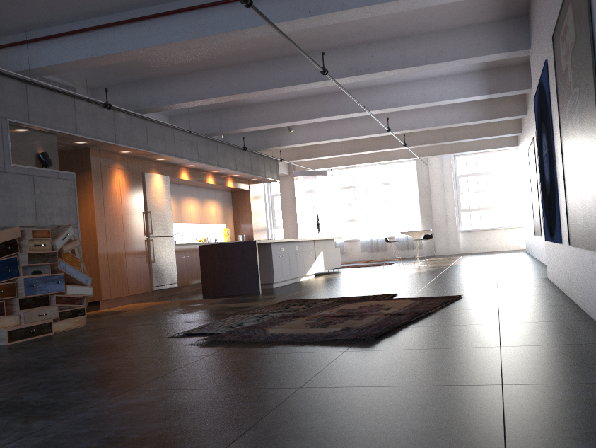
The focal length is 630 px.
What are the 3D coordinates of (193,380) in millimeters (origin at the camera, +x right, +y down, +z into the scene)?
(-667, 999, 3991)

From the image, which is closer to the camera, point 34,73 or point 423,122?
point 34,73

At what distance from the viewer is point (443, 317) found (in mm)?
5990

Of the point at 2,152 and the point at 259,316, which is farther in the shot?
the point at 2,152

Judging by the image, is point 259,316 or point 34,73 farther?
point 34,73

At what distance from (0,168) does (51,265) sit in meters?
1.41

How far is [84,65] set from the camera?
8625 mm

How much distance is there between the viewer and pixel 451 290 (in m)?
8.75

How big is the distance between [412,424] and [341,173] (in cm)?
2262

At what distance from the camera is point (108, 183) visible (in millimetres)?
10990

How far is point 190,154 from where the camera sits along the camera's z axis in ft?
42.6

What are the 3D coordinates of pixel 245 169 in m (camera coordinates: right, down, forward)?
(-1.31, -1.36, 15.81)

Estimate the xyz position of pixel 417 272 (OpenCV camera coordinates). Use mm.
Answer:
(2677, 1078, 13923)

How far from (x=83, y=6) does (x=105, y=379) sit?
17.7ft

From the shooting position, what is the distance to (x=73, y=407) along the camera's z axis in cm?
353

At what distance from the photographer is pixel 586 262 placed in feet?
17.2

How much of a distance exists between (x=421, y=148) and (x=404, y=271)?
25.5 feet

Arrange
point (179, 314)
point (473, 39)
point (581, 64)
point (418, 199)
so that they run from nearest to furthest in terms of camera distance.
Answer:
point (581, 64), point (179, 314), point (473, 39), point (418, 199)

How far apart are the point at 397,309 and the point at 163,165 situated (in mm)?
7574

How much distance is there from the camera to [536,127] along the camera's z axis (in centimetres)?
921

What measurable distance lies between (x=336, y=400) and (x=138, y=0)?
632 centimetres

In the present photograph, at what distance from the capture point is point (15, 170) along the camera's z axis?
27.0ft

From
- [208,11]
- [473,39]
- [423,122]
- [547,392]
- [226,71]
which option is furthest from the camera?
[423,122]
